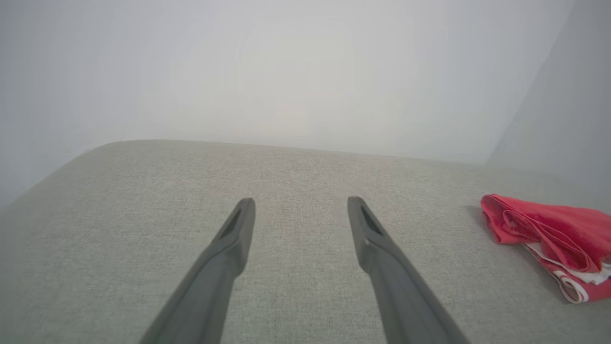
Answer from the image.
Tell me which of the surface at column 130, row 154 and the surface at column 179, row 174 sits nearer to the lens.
The surface at column 179, row 174

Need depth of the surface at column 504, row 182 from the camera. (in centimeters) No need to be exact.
41cm

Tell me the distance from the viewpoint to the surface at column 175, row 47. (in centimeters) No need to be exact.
52cm

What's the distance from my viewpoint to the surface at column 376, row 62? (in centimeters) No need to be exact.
57cm

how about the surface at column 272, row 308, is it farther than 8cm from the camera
Yes

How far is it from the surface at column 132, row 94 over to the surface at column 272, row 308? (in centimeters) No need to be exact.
62cm

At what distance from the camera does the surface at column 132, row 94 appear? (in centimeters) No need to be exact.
56cm

